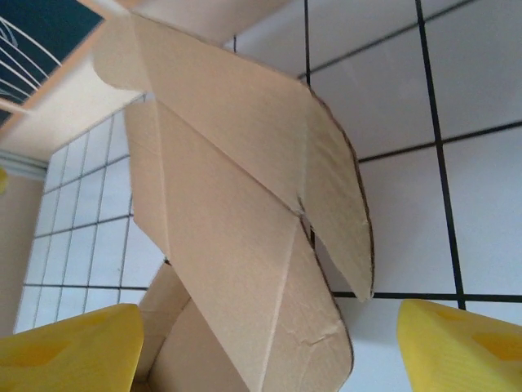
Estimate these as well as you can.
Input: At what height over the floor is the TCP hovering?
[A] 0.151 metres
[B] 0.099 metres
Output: [A] 0.151 metres
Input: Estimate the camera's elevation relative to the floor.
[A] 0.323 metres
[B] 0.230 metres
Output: [B] 0.230 metres
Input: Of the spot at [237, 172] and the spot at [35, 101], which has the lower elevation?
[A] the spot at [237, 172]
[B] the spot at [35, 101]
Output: [B] the spot at [35, 101]
